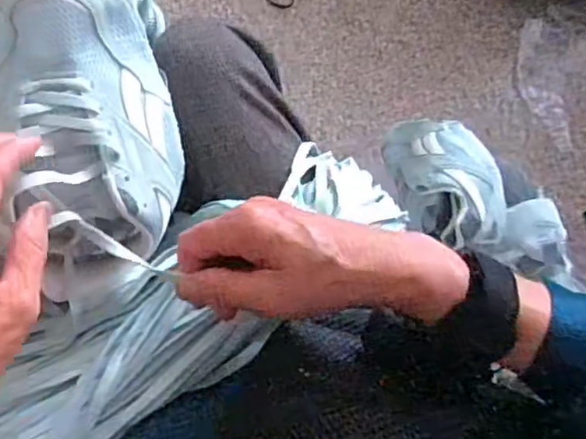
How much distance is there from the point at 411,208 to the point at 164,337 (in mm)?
440

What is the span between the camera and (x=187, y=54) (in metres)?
0.480

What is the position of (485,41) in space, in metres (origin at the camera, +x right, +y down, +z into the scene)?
(0.319, -0.307, 1.080)

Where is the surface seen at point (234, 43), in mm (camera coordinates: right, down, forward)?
(-50, -147, 495)

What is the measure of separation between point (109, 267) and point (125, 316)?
0.115ft

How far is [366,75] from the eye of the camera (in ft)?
3.396

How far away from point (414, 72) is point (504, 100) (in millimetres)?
150

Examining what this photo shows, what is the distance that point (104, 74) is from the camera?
15.55 inches

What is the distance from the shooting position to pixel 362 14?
1.053 meters

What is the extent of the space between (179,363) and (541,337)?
0.214 metres

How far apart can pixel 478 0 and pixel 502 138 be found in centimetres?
24.7

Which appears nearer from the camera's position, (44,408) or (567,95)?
(44,408)

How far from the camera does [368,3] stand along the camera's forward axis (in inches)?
41.72

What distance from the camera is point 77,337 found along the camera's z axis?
416 millimetres

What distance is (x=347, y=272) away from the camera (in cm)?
33.7

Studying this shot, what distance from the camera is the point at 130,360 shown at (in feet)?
1.366

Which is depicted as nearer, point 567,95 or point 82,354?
point 82,354

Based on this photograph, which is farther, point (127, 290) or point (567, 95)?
point (567, 95)

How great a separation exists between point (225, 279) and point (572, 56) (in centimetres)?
93.2

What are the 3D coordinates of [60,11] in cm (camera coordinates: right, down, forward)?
(-15.6, -13.9, 37.7)

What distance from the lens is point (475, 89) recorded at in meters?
1.060
